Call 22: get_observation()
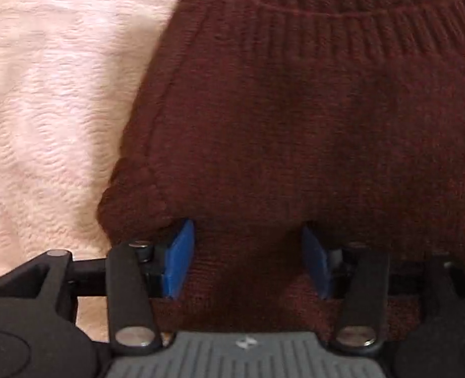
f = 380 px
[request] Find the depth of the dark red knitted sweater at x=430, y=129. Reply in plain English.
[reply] I'd say 13 centimetres.
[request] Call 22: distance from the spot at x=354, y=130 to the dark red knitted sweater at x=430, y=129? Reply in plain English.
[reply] They're about 3 centimetres apart.
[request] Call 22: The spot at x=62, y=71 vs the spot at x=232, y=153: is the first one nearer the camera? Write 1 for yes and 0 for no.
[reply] 0
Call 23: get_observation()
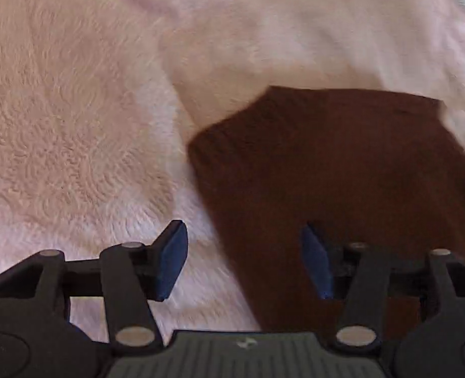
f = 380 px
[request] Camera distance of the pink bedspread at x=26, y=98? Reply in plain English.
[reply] Around 18 centimetres.
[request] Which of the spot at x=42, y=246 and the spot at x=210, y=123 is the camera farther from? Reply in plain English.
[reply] That would be the spot at x=210, y=123.
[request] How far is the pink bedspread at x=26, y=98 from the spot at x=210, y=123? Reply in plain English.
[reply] Best guess: 10 centimetres.
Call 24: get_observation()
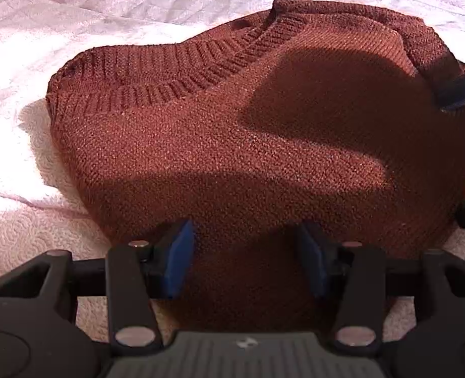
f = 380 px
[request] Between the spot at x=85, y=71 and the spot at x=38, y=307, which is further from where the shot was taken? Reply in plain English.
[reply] The spot at x=85, y=71, I'd say.
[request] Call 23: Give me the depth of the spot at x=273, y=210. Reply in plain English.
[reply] That's 20 centimetres.
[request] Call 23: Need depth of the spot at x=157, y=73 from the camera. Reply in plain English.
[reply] Depth: 20 centimetres.
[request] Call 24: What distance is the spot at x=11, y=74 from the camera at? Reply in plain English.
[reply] Its depth is about 38 centimetres.
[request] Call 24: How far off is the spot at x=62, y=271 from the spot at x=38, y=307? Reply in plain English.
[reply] The distance is about 2 centimetres.
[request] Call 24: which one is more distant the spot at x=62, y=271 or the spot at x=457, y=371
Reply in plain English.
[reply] I'd go with the spot at x=62, y=271.
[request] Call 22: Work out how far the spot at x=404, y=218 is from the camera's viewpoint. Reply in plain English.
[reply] 13 centimetres or so.
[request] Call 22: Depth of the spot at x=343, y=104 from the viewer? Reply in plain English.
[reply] Estimated at 15 centimetres.
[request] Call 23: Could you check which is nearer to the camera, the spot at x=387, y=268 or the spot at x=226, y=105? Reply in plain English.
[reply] It's the spot at x=387, y=268.
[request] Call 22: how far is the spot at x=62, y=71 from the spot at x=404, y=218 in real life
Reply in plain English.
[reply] Around 19 centimetres.
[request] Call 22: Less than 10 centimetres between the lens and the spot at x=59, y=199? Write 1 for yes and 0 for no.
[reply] 0
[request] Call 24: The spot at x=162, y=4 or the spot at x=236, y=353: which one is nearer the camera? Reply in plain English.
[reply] The nearer one is the spot at x=236, y=353.
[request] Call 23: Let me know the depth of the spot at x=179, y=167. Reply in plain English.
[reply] About 19 centimetres.
